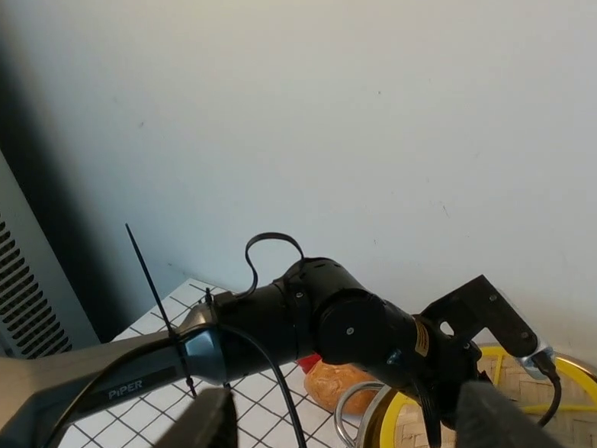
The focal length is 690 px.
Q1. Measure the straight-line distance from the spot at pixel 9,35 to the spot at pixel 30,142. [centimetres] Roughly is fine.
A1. Approximately 22 centimetres

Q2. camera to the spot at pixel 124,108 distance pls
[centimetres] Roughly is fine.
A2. Approximately 91 centimetres

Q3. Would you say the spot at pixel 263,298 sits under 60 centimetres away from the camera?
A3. Yes

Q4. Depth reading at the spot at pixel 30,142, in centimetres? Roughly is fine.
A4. Approximately 116 centimetres

